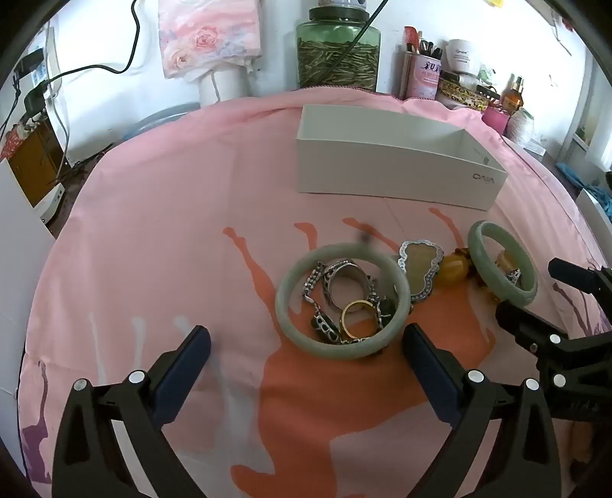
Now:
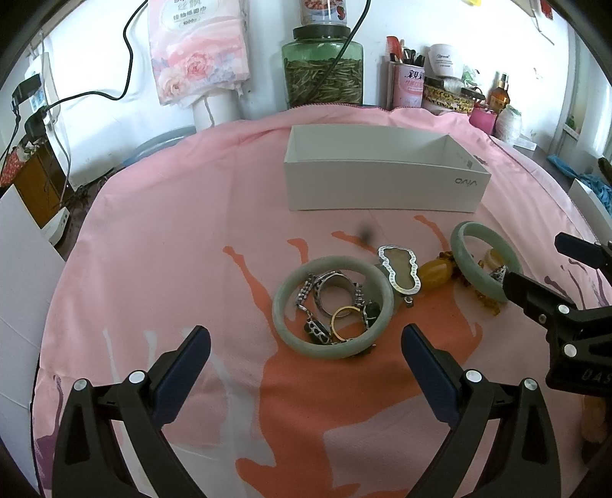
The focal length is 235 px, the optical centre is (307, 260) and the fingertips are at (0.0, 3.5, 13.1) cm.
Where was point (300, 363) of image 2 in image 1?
[305, 362]
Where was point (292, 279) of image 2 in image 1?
[299, 267]
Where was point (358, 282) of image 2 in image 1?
[373, 275]
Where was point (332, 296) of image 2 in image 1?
[343, 288]
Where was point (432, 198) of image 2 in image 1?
[448, 191]
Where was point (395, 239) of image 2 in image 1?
[410, 230]
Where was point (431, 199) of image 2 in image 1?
[447, 193]
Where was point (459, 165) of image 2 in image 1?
[476, 160]
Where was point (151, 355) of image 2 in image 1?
[139, 344]
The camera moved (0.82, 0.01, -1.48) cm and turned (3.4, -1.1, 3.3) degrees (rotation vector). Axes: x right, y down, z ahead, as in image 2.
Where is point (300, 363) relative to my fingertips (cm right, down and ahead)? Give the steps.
Same point in image 1: (305, 362)
Lens distortion: too large to triangulate
Depth by eye ≈ 11.7 cm
Right of the camera ≈ -0.4 cm
Down from the camera ≈ 5.5 cm
From the fingertips = (right, down, depth) - fingertips = (-0.4, 5.5, 11.7) - (0.0, 3.5, 13.1) = (-0.4, 2.0, -1.4) cm
Between the fingers? maybe
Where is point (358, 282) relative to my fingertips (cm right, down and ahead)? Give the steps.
Same point in image 1: (373, 275)
Lens distortion: small
Without the rotation = (373, 275) rotated by (-3.4, 1.1, -3.3) degrees = (379, 285)
Parallax in x = 379 - 358 = 21 px
Pixels from centre = 379 - 307 = 72 px
Depth = (focal length · move right - pixels from centre · move ahead) / parallax = (235 · 0.82 - 72 · (-1.48)) / 21 = (192.7 - (-106.56)) / 21 = 299.26 / 21 = 14.3 cm
Right of the camera = (x - centre x) · depth / focal length = (358 - 307) · 14.3 / 235 = 3.1 cm
Down from the camera = (y - centre y) · depth / focal length = (282 - 260) · 14.3 / 235 = 1.3 cm
From the fingertips = (right, down, depth) - fingertips = (3.1, 1.3, 14.3) - (0.0, 3.5, 13.1) = (3.1, -2.2, 1.2) cm
Between the fingers? no
